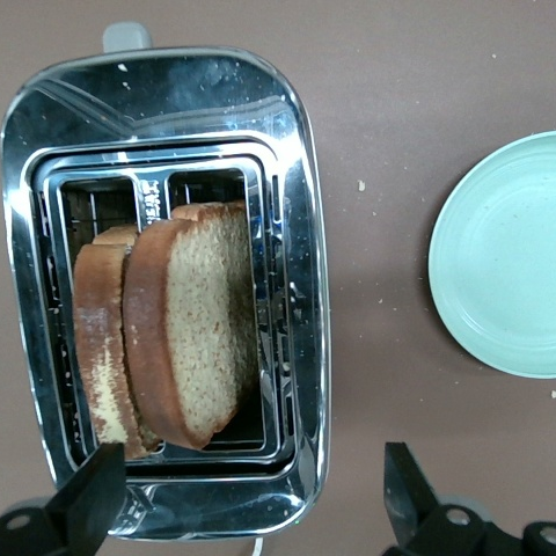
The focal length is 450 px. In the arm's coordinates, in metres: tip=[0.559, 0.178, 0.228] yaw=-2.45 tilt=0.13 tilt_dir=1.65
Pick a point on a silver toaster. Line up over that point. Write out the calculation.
Silver toaster: pixel (298, 233)
Where the gripper would land: (272, 386)
Offset right in the picture ~ 0.014 m
Offset up in the picture ~ 0.075 m
Picture right, in the arm's axes = (cos(yaw), sin(yaw)) = (cos(-2.45), sin(-2.45)) = (-0.770, -0.638)
Picture up, in the arm's axes = (-sin(yaw), cos(yaw)) = (0.638, -0.770)
Move = offset right * picture right + offset up * picture up = 0.014 * (-0.770, -0.638) + 0.075 * (0.638, -0.770) = (0.037, -0.067) m
Goal = tip + move = (0.559, 0.178) + (0.037, -0.067) = (0.596, 0.111) m
Length of the move = sqrt(0.037**2 + (-0.067)**2) = 0.077 m
Lined up to begin with (within 0.02 m)? 0.077 >= 0.02, so no
